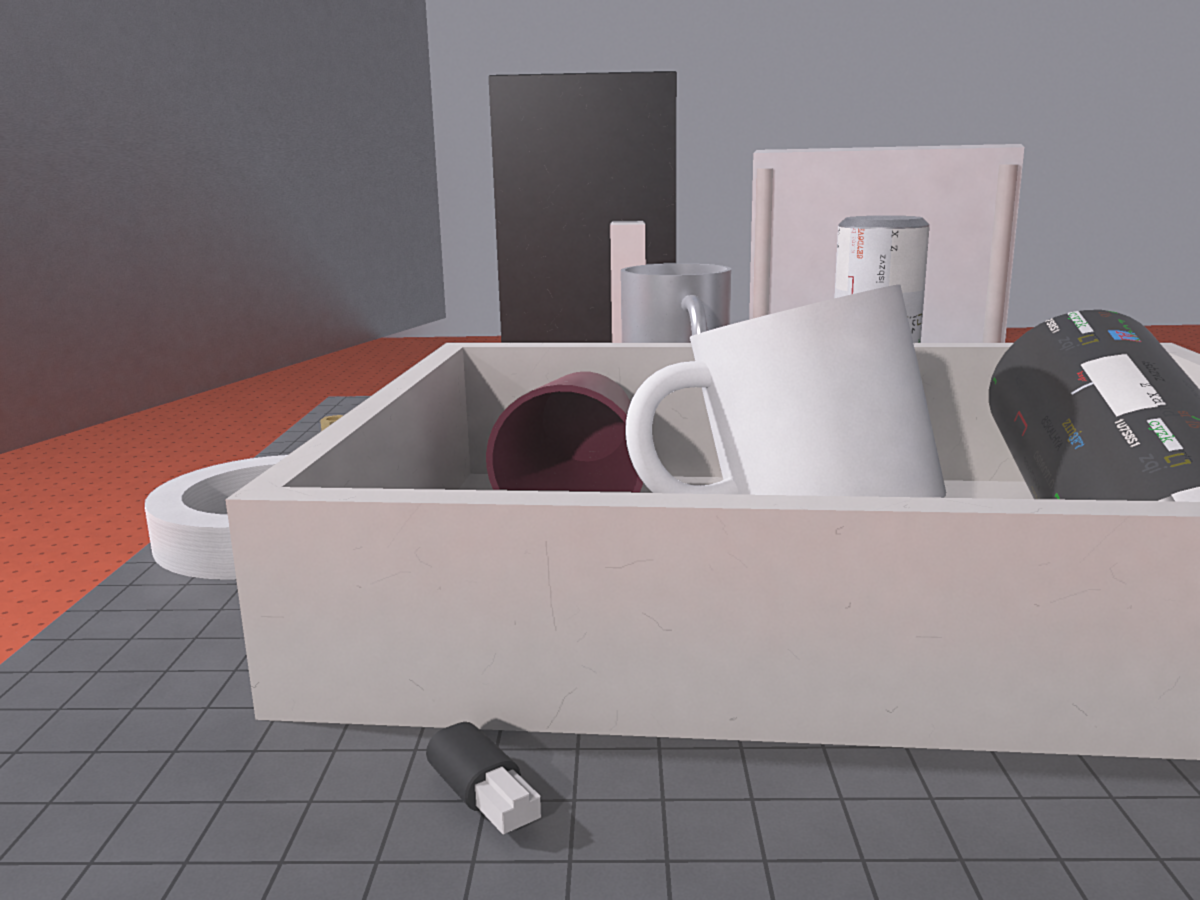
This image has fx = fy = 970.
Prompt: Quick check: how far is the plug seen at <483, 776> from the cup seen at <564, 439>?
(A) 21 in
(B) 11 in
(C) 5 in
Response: (B)

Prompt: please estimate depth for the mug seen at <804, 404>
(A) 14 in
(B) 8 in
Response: (A)

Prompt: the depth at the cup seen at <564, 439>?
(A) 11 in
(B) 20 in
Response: (B)

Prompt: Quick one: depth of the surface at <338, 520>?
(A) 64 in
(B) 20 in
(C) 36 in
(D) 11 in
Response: (D)

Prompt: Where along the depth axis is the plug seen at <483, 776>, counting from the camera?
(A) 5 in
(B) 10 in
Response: (B)

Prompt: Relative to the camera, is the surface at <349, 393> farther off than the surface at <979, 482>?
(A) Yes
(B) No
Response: (A)

